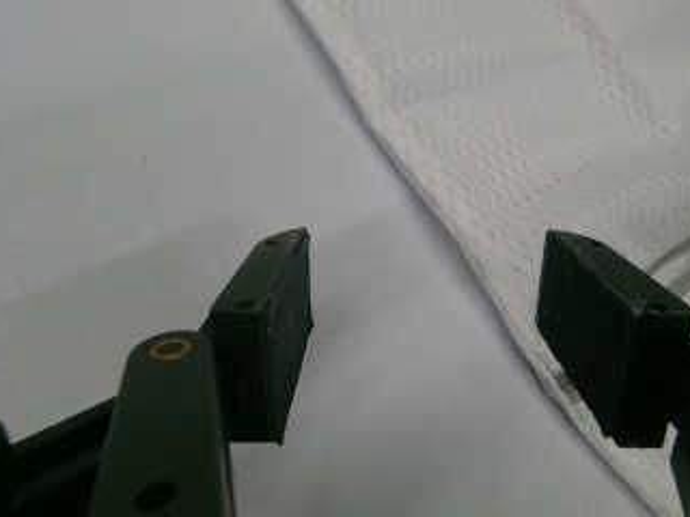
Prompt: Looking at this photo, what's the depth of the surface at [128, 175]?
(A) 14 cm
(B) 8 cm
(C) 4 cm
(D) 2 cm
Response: A

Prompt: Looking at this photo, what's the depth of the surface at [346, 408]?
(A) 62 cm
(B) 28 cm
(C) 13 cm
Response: C

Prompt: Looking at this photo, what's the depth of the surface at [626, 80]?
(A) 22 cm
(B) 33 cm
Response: A

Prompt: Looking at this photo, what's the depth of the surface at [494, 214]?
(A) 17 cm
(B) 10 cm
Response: A

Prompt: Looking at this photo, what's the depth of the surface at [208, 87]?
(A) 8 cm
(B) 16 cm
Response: B

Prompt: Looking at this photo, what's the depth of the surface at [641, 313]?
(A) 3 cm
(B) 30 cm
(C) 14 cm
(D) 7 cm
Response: D

